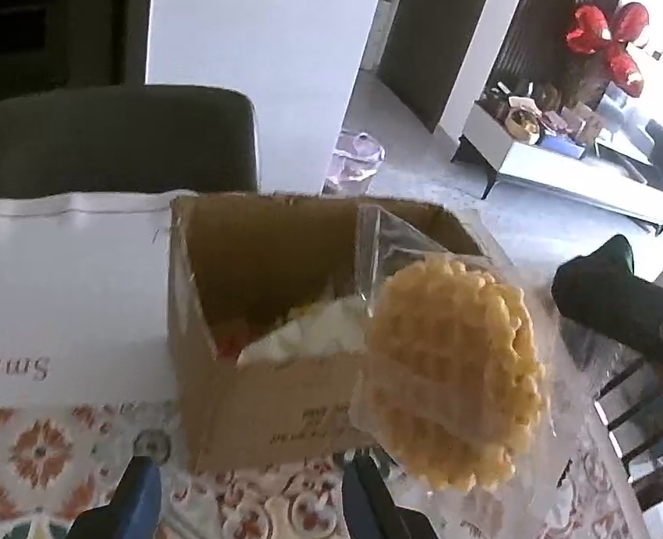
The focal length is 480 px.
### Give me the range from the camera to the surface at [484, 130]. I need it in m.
2.35

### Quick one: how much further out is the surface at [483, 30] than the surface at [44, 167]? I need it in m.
1.83

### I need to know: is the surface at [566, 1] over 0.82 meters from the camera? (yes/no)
yes

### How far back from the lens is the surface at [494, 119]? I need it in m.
2.28

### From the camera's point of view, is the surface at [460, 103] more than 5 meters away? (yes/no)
no

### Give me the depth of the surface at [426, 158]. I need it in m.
2.59

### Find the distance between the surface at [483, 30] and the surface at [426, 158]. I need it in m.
0.83

